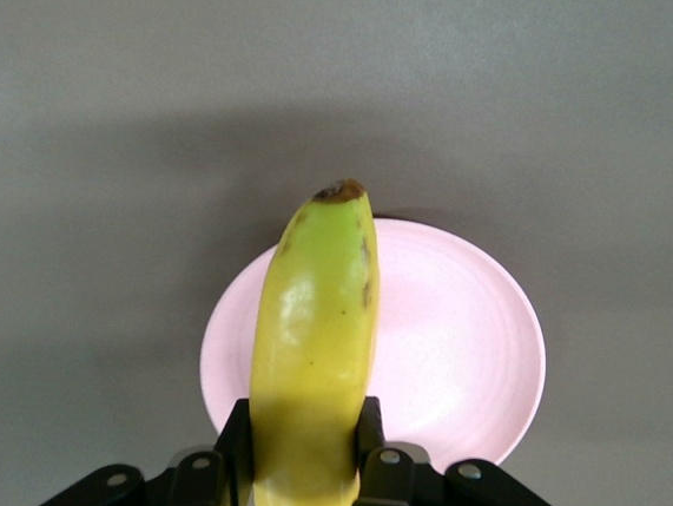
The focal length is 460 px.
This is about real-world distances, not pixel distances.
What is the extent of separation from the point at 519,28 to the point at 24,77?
0.816ft

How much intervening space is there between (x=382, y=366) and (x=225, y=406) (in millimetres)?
98

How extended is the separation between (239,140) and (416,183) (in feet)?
0.316

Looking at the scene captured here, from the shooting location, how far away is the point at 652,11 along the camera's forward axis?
0.215m

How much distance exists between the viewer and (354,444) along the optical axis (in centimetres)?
13.8

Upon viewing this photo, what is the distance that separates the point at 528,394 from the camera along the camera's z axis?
258 mm

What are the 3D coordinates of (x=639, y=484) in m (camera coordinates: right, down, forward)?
(0.209, 0.159, 0.311)

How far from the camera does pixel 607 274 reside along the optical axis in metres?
0.260

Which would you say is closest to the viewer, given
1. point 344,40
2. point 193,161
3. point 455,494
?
point 455,494

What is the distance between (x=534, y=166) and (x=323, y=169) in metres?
0.112

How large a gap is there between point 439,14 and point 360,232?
14.7cm

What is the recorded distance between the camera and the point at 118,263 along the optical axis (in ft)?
0.868

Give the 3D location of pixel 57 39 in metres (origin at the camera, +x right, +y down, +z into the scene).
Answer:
(-0.139, -0.106, 0.225)

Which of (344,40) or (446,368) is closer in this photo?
(344,40)

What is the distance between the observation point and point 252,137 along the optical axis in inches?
9.40

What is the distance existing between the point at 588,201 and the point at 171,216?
0.752 feet

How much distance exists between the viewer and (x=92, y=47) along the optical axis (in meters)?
0.226

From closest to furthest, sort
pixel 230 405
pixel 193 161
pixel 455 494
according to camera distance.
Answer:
1. pixel 455 494
2. pixel 193 161
3. pixel 230 405

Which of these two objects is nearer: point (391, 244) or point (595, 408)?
point (391, 244)

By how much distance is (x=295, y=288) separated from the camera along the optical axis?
0.414 feet

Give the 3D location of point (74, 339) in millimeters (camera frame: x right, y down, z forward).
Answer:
(-164, 54, 283)

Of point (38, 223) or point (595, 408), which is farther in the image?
point (595, 408)

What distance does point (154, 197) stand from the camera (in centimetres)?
25.1
